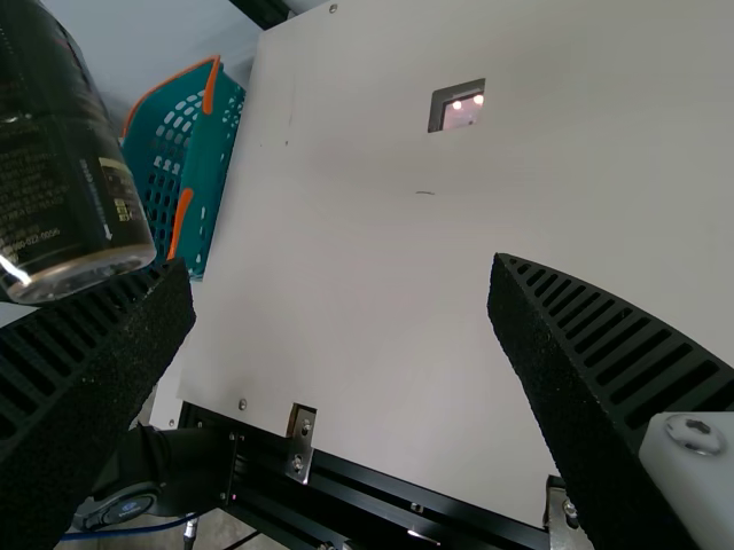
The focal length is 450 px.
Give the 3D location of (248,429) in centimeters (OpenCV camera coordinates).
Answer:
(-15.0, 19.4, 56.3)

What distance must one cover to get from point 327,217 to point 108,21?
693mm

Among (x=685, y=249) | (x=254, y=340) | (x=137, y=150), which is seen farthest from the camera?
(x=137, y=150)

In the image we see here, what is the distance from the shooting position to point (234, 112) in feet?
2.448

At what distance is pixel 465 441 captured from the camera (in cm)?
39.2

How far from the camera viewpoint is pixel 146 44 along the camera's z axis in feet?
3.033

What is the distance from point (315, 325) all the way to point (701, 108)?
1.357ft

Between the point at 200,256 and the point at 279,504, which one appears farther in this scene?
the point at 200,256

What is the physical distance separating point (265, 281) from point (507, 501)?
0.390 meters

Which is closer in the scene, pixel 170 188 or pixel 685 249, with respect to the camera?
pixel 685 249

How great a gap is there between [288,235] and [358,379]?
0.731 ft

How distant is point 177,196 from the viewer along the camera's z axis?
0.894 m

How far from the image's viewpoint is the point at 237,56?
2.977 feet

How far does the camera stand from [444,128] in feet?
1.587

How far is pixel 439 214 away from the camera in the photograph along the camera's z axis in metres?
0.461

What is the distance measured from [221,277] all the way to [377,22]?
414mm

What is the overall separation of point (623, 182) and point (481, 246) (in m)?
0.128

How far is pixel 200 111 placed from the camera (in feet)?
2.271

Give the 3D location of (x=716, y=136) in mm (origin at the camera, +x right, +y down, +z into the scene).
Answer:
(259, -102, 331)

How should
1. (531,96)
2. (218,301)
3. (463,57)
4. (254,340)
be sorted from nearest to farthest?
(531,96), (463,57), (254,340), (218,301)

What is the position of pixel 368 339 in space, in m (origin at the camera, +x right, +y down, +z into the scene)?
(0.001, 0.069, 0.480)

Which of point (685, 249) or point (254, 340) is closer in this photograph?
point (685, 249)

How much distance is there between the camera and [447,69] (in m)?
0.497
